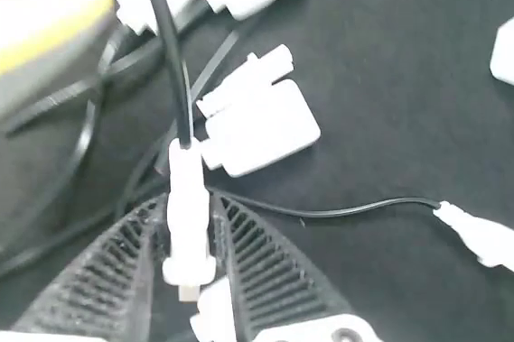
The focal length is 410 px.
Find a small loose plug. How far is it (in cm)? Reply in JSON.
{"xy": [478, 236], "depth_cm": 19.9}
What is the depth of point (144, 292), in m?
0.096
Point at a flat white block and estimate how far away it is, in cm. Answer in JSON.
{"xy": [257, 127], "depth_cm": 19.5}
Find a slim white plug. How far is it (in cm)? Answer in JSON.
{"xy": [186, 173], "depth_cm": 12.6}
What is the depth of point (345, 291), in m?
0.202
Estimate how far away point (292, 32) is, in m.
0.224
